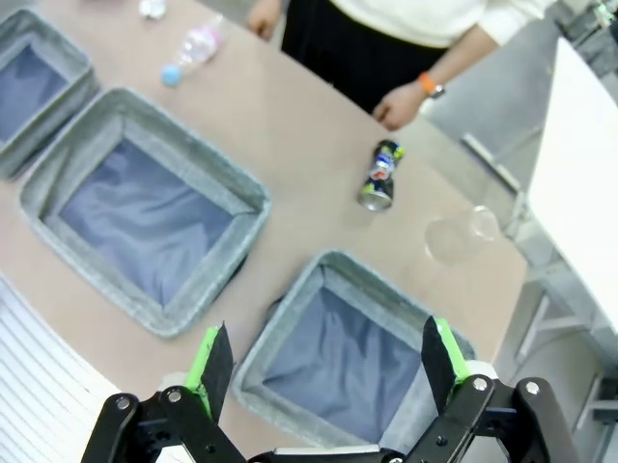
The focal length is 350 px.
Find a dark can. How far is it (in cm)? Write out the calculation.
Location: (377, 195)
Edge pixels: (371, 210), (394, 141)
Span in the image = √((394 - 371)² + (210 - 141)²) = 73 px
True span ≈ 11.9 cm
Distance from the camera = focal length × true span / span in the image = 350 × 11.9 / 73 = 57.1 cm
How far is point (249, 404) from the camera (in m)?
0.361
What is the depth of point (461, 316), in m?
0.558
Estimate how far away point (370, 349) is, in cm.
49.2
